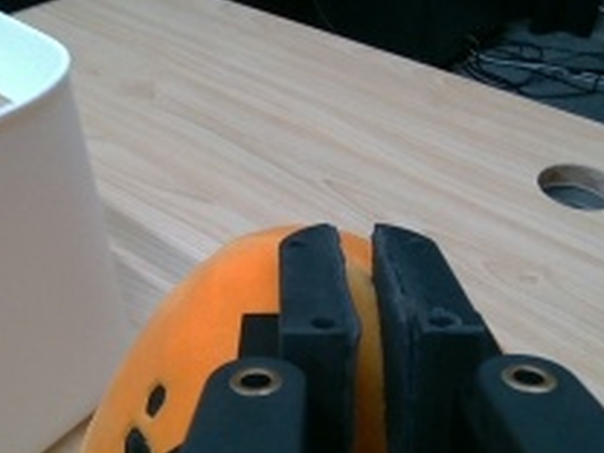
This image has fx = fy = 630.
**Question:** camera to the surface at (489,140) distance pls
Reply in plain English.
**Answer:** Roughly 43.7 cm from the viewpoint.

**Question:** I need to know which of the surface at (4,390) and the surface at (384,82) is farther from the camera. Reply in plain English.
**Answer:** The surface at (384,82).

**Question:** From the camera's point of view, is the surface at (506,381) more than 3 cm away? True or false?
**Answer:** true

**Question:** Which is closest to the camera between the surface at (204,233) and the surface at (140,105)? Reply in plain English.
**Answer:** The surface at (204,233) is closer.

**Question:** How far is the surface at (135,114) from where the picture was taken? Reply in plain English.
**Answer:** Maybe 46.6 cm.

